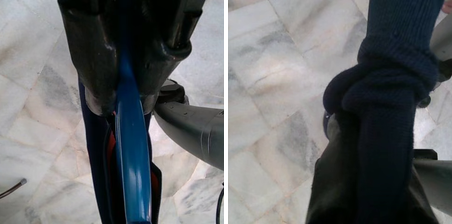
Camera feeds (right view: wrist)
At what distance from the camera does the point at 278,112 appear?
~76.9cm
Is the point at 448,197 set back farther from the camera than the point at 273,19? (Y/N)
N
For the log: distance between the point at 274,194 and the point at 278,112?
~32.2cm
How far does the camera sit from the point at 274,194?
~72.9cm
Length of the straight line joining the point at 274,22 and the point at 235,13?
~18.0cm
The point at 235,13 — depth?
~82.4cm
